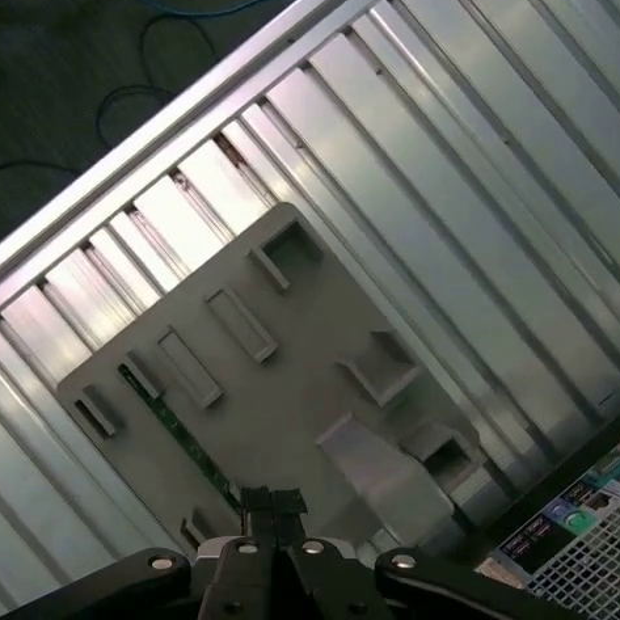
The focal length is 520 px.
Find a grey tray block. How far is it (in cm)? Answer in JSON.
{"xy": [268, 348], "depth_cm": 34.0}
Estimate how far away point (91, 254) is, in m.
0.36
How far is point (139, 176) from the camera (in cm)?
35.8
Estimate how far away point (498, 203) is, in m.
0.36
